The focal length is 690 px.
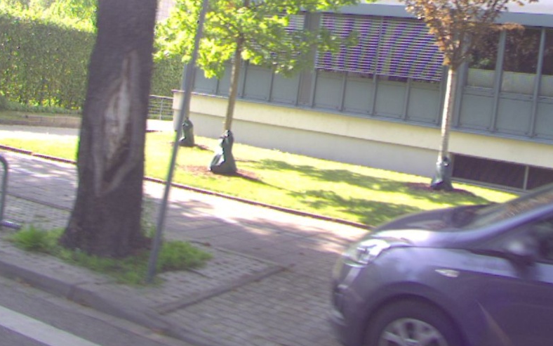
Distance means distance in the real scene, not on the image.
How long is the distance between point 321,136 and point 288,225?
985 centimetres

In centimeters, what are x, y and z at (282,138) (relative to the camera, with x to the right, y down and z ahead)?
(18, -94, 1927)

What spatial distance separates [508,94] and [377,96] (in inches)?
130

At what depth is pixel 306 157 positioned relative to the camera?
18879 mm

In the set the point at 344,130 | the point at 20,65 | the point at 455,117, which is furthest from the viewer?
the point at 20,65

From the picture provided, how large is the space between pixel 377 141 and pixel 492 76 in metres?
3.30

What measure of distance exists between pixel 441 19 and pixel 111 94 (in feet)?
34.2

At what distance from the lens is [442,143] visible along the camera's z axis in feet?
45.4

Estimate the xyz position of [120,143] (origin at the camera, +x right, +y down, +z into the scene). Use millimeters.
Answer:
(-1343, -256, 6019)

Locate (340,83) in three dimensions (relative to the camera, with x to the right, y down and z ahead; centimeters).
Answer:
(174, -233, 1845)

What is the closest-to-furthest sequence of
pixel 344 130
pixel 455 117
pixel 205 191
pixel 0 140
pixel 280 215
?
pixel 280 215 → pixel 205 191 → pixel 0 140 → pixel 455 117 → pixel 344 130

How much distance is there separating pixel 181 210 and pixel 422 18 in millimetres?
7492

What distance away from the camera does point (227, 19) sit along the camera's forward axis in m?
11.9

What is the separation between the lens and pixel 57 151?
43.2ft

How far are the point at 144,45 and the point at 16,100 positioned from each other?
1846 cm

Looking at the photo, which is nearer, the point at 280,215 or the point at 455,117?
the point at 280,215

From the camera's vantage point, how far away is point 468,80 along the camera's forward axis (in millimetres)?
16779

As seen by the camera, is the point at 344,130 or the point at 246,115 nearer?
the point at 344,130

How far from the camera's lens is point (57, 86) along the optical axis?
78.2ft

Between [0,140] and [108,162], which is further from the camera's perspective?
[0,140]

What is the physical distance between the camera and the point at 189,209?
924 cm

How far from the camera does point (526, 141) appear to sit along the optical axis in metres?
15.9

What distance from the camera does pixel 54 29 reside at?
22.7m
